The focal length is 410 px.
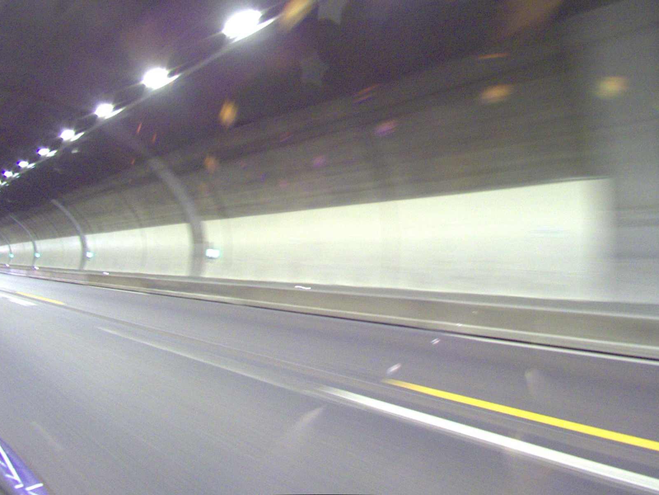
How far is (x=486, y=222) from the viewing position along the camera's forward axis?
12.1m

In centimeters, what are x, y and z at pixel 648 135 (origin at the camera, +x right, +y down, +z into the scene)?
(718, -244, 930)

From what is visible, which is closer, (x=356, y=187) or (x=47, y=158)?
(x=356, y=187)

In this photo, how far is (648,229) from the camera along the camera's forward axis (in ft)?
31.8

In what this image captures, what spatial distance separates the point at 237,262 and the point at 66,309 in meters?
10.1

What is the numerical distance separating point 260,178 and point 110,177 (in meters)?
13.2

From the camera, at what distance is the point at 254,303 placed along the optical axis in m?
10.9

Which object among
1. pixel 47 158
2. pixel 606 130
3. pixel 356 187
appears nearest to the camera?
pixel 606 130

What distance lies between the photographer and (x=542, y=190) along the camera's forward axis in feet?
36.2

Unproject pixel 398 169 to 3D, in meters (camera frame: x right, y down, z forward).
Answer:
(2.27, -2.48, 13.50)

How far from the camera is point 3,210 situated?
156 ft

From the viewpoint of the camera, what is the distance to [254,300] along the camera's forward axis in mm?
10855

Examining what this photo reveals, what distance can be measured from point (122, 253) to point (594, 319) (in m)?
30.9

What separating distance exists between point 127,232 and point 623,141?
2913 centimetres

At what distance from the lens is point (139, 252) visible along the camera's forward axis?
92.0 ft

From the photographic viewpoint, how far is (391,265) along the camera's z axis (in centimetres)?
1423

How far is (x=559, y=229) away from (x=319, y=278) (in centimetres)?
858

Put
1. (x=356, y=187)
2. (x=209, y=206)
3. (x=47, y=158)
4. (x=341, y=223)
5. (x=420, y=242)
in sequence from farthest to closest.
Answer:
(x=47, y=158), (x=209, y=206), (x=341, y=223), (x=356, y=187), (x=420, y=242)

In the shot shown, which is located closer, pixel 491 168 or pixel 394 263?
pixel 491 168

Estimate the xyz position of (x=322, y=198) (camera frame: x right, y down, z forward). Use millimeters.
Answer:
(-277, -1859, 16127)

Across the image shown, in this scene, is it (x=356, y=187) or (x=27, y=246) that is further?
(x=27, y=246)

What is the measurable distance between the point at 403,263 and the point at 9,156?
28.5 meters

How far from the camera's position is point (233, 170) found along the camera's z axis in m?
18.4
